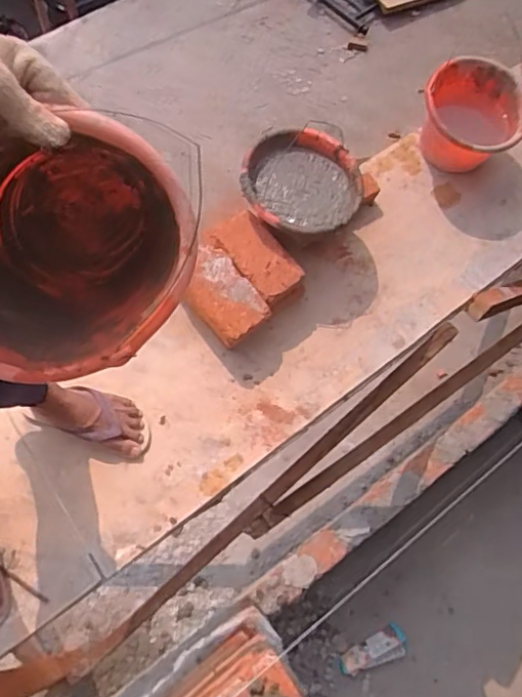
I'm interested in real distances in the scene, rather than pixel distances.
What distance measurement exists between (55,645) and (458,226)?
187.6 centimetres

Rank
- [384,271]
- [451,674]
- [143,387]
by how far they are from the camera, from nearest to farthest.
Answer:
[143,387]
[384,271]
[451,674]

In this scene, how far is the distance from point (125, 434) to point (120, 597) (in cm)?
127.8

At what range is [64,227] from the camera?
0.632 m

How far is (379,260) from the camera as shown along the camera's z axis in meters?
1.275

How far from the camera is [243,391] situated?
1.156 metres

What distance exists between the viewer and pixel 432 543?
218.6cm

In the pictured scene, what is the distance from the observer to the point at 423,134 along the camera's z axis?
1.338m

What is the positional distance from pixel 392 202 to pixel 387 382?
0.413 meters

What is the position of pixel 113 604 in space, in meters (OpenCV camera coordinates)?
(-0.527, 0.902, 2.105)

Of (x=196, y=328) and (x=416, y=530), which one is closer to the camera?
(x=196, y=328)

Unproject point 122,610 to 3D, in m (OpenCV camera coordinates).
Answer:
(-0.490, 0.916, 2.090)

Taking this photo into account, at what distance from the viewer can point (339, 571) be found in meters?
2.085

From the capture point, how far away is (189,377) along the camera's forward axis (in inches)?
45.37

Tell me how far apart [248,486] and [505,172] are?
1.450m

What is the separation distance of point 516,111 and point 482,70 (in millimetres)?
124

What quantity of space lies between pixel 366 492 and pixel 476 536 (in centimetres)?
43.8

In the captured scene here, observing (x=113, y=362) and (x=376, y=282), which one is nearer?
(x=113, y=362)

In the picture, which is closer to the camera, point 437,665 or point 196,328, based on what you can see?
point 196,328

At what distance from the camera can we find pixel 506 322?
2508 mm

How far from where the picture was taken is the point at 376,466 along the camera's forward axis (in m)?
2.270

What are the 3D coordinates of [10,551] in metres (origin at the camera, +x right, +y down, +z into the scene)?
(-0.436, 0.352, 1.017)

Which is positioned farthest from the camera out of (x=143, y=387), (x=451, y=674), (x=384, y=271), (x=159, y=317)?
(x=451, y=674)
